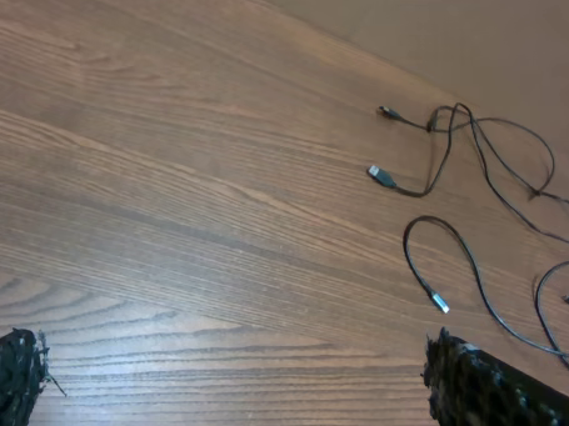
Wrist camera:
Query: Which is the more faraway one, pixel (424, 359) or pixel (233, 400)?
Result: pixel (424, 359)
Query: Which is the more faraway one, pixel (85, 166) or pixel (389, 284)?
Result: pixel (389, 284)
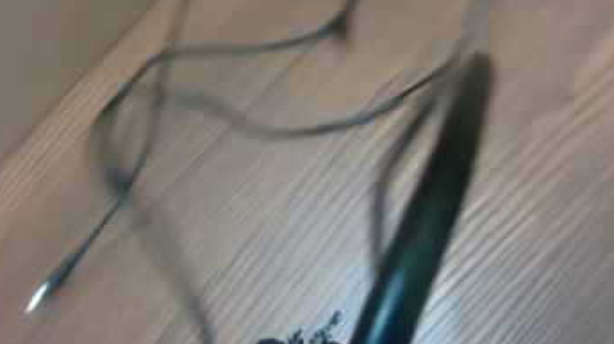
Query: Which is the more faraway one, pixel (579, 191) or pixel (116, 173)?
Result: pixel (116, 173)
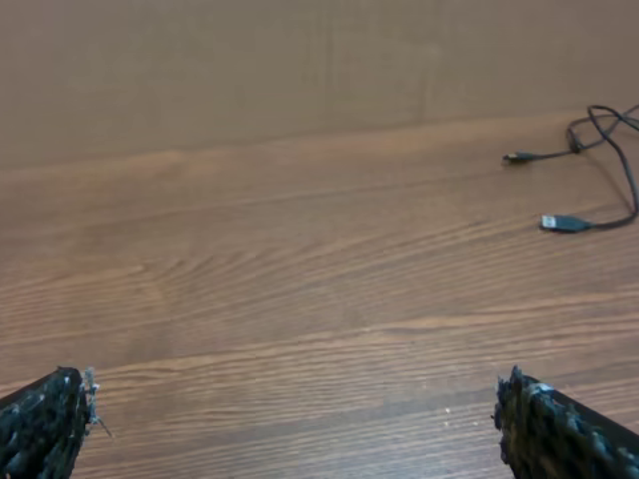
Query: Which is the more faraway one, pixel (555, 349) or pixel (312, 97)?
Result: pixel (312, 97)
